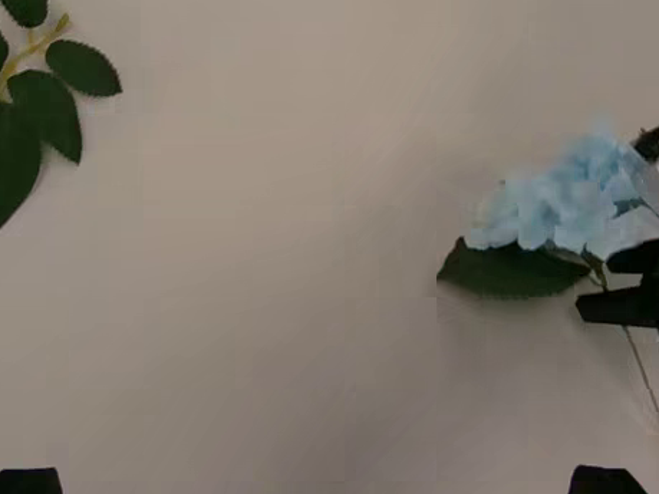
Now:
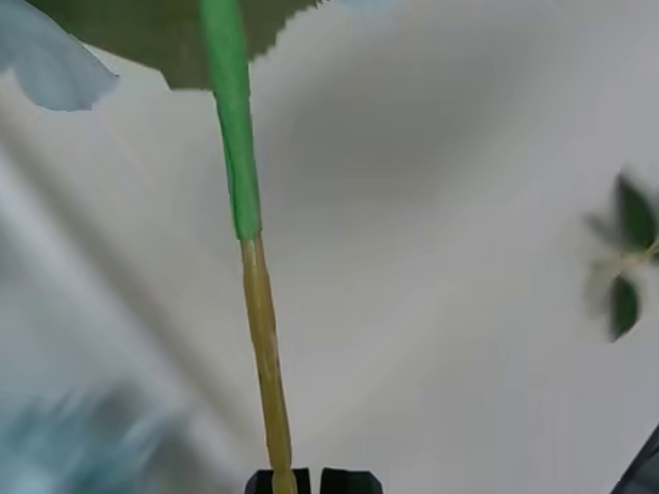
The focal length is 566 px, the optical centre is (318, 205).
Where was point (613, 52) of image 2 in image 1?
[474, 435]
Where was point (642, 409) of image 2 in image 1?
out of view
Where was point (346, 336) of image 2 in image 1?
out of view
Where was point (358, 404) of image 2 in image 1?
out of view
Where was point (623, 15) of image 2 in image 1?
[482, 391]
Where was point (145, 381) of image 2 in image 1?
out of view
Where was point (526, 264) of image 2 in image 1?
out of view
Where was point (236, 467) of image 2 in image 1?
out of view
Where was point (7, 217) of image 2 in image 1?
out of view
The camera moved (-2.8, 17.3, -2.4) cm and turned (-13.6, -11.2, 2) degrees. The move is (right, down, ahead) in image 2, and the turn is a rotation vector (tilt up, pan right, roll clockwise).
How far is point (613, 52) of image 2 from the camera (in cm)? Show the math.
Match in image 1: (474, 435)
Lens distortion: small
Corrected for the turn = (474, 435) rotated by (13.6, 11.2, -2) degrees = (593, 293)
Disparity in y = 293 − 52 = 241 px
Pixels from centre = 293 − 205 = 88 px
Depth = (focal length × move down − pixels from centre × move ahead) / disparity = (566 × 17.3 − 88 × (-2.4)) / 241 = (9791.8 − (-211.2)) / 241 = 10003 / 241 = 41.5 cm
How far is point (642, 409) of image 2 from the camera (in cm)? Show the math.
Match in image 1: out of view, so can't triangulate
Depth ≈ 39.7 cm
